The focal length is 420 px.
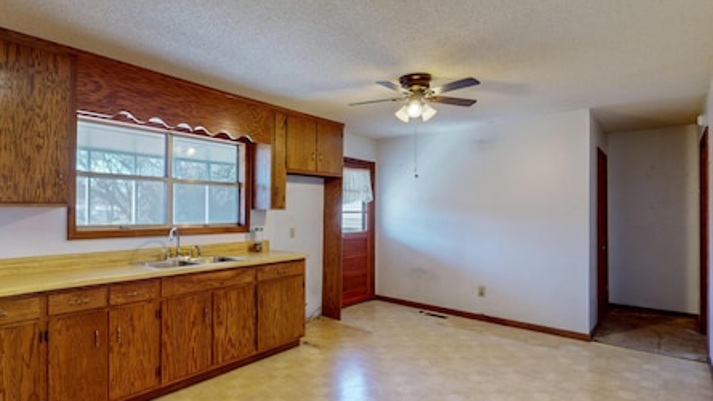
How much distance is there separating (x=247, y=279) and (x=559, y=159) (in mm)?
3415

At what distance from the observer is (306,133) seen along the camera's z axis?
177 inches

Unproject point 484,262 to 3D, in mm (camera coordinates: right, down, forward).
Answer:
(1475, 732, 5128)

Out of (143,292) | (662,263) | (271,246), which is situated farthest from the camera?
(662,263)

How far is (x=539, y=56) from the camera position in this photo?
293 cm

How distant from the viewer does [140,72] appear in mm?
2968

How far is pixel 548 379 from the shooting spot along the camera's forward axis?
3423 millimetres

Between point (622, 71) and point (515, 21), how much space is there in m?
1.39

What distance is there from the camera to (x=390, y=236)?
5.96 m

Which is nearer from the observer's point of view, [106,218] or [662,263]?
[106,218]

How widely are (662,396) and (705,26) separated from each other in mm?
2450

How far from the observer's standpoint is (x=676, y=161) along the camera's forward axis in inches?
218

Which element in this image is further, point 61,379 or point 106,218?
point 106,218

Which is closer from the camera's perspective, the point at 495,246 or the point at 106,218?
the point at 106,218

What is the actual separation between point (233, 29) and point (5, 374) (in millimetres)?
2257

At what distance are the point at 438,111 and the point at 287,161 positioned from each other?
162 centimetres

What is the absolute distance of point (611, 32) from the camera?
2.58 metres

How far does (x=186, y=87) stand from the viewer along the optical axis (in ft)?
10.8

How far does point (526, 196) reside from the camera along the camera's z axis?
15.9ft

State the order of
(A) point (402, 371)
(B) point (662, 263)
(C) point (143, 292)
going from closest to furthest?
(C) point (143, 292) < (A) point (402, 371) < (B) point (662, 263)

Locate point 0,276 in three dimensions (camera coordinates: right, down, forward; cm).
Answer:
(-221, 47, 240)

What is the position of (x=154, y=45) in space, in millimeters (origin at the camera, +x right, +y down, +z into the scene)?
(-1280, -972, 2561)

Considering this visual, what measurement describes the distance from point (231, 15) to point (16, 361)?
2203 mm
